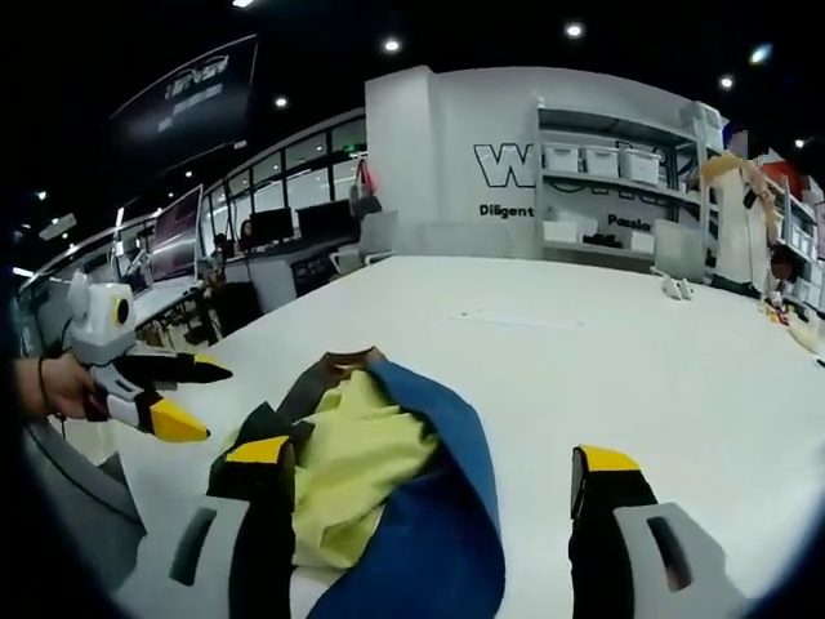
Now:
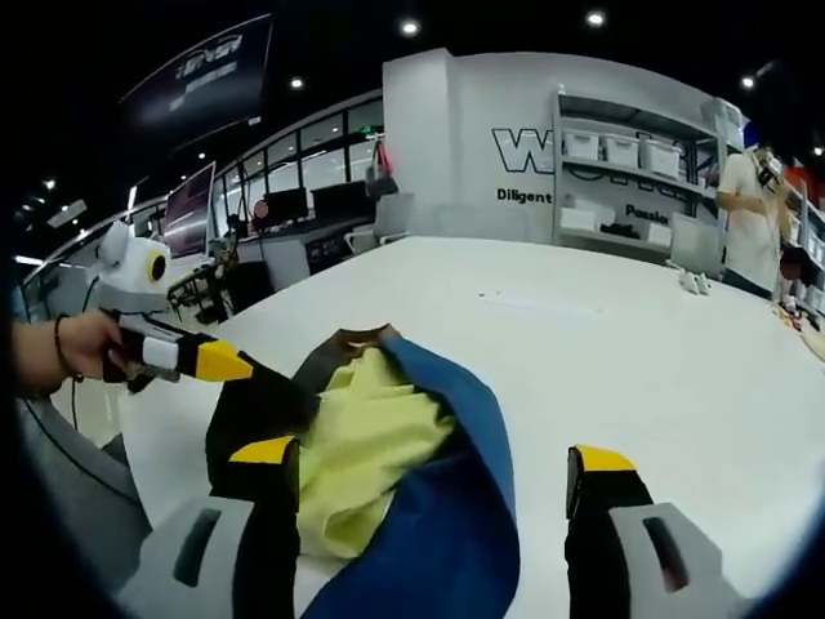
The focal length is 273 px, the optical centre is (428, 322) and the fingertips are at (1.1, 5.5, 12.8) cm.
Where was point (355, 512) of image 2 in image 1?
[347, 526]
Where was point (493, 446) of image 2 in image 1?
[474, 461]
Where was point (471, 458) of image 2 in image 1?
[453, 473]
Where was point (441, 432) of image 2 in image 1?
[426, 449]
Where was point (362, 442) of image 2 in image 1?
[352, 461]
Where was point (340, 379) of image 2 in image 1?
[329, 402]
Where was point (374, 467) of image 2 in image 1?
[364, 483]
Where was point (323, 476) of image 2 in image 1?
[317, 492]
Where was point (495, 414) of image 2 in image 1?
[477, 431]
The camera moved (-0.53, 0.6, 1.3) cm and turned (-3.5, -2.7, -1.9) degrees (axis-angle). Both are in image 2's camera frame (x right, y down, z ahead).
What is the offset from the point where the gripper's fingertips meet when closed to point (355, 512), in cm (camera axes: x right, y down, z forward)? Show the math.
Match in image 1: (347, 526)
Lens distortion: too large to triangulate
Depth ≈ 14.8 cm
Right of the camera ≈ -5.0 cm
Down from the camera ≈ 13.0 cm
From the fingertips = (right, down, depth) - fingertips = (-5.0, 13.0, 14.8) - (1.1, 5.5, 12.8) = (-6.1, 7.5, 2.0) cm
Between the fingers? no
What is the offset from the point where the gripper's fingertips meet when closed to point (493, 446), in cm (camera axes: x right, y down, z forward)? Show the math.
Match in image 1: (474, 461)
Lens distortion: too large to triangulate
Depth ≈ 17.6 cm
Right of the camera ≈ 4.6 cm
Down from the camera ≈ 8.9 cm
From the fingertips = (right, down, depth) - fingertips = (4.6, 8.9, 17.6) - (1.1, 5.5, 12.8) = (3.5, 3.4, 4.8) cm
Between the fingers? no
